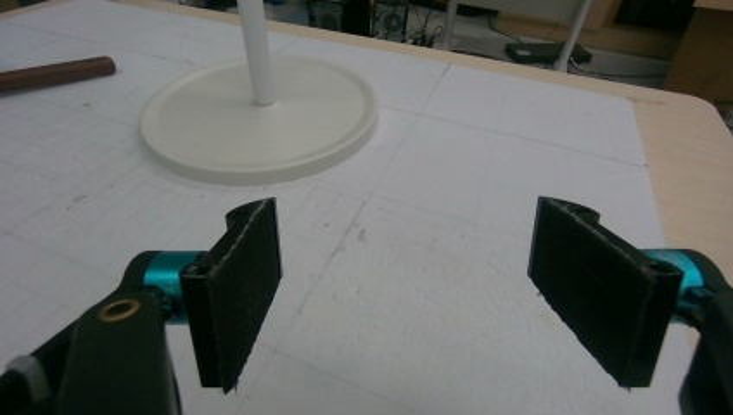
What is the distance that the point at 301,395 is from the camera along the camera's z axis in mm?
171

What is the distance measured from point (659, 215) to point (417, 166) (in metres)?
0.178

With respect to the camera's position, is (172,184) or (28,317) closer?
(28,317)

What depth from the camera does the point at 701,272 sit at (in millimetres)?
71

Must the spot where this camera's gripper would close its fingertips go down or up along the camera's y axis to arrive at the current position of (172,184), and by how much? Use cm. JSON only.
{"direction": "up", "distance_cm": 2.3}

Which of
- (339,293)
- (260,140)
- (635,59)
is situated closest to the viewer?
(339,293)

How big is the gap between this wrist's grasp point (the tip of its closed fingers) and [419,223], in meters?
0.142

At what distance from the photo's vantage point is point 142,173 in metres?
0.281

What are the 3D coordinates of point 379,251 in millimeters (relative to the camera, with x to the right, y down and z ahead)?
(8, 28, 234)

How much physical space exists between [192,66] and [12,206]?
0.235 metres

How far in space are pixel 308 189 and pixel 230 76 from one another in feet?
0.610

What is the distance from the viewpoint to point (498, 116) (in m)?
0.358

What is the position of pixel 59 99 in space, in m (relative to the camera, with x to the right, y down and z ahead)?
(-0.295, -0.103, 0.358)

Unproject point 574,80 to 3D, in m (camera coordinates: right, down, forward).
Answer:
(0.247, -0.150, 0.443)

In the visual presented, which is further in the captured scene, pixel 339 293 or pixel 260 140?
pixel 260 140

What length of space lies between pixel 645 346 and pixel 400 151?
255 mm

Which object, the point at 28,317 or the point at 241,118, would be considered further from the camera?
the point at 241,118

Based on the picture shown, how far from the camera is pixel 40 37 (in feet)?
1.535

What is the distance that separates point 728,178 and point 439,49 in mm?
2021

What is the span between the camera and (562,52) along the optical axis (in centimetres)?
179.8

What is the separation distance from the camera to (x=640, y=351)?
0.226ft

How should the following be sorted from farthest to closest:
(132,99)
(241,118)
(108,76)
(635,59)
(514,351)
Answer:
(635,59) → (108,76) → (132,99) → (241,118) → (514,351)

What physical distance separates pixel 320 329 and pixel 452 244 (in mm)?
99

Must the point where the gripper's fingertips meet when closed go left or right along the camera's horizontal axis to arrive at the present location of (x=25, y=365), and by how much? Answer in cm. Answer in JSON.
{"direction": "left", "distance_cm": 6.1}

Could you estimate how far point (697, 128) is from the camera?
1.238 ft

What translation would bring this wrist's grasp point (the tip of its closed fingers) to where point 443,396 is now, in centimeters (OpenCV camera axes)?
(2.7, 8.1, 6.0)

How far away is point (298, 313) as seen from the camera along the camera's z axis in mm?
201
